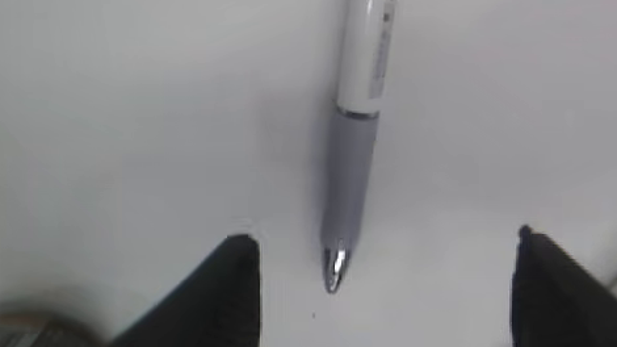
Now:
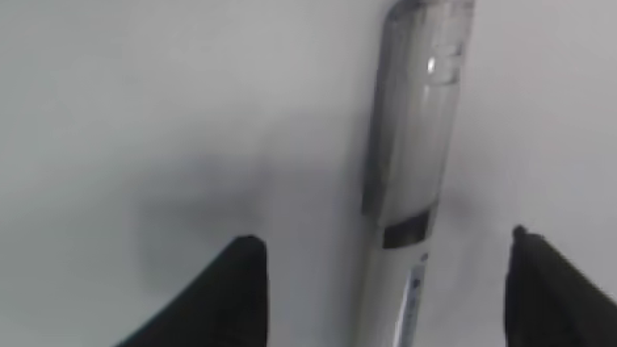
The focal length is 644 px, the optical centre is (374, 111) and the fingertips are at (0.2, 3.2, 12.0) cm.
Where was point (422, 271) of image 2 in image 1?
[391, 9]
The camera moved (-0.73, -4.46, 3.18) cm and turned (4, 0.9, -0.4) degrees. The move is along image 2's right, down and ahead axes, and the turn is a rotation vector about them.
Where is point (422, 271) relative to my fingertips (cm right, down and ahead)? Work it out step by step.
In image 1: (391, 9)
Lens distortion: small
With the camera's turn undone = (391, 9) rotated by (-4, -0.9, 0.4) degrees = (381, 55)
Parallax in y = 55 − 271 = -216 px
Pixels from centre = 55 − 111 = -56 px
Depth = (focal length × move down − pixels from centre × move ahead) / parallax = (644 × (-4.46) − (-56) × 3.18) / (-216) = (-2872.24 − (-178.08)) / (-216) = -2694.16 / (-216) = 12.5 cm
Right of the camera = (x − centre x) × depth / focal length = (422 − 374) × 12.5 / 644 = 0.9 cm
Down from the camera = (y − centre y) × depth / focal length = (271 − 111) × 12.5 / 644 = 3.1 cm
From the fingertips = (right, down, depth) − fingertips = (0.9, 3.1, 12.5) − (0.2, 3.2, 12.0) = (0.7, -0.1, 0.5) cm
If I closed now, would that point be between the fingertips? yes
